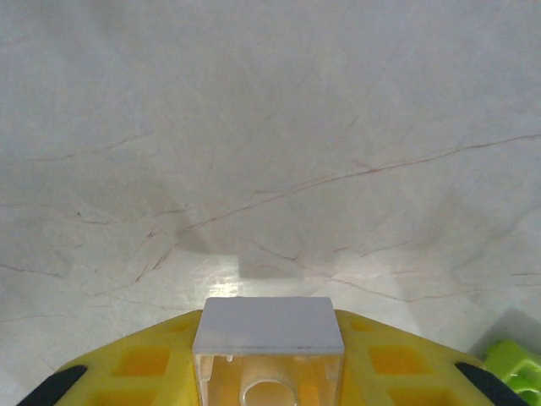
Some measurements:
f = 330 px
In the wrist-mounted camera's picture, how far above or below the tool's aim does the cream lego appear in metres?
Up: 0.014 m
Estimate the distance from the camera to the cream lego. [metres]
0.076 m
